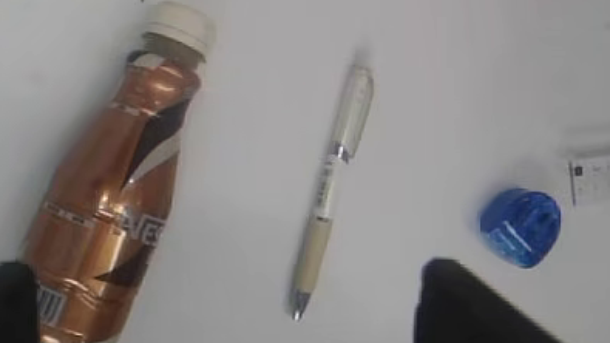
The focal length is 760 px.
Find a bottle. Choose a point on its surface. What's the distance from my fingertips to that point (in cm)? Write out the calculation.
Where the fingertips would meet: pixel (228, 315), depth ≈ 12.0 cm
Bottle: pixel (98, 226), depth ≈ 32.8 cm
Forward = object depth − fingertip depth = 32.8 − 12.0 = 20.8 cm
Right of the fingertips ≈ -5.2 cm
Down from the fingertips ≈ 1.6 cm
Straight-line distance = √(forward² + right² + down²) = √(20.8² + (-5.2)² + 1.6²) = 21.5 cm
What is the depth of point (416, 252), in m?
0.422
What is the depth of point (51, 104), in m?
0.378
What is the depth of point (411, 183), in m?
0.421
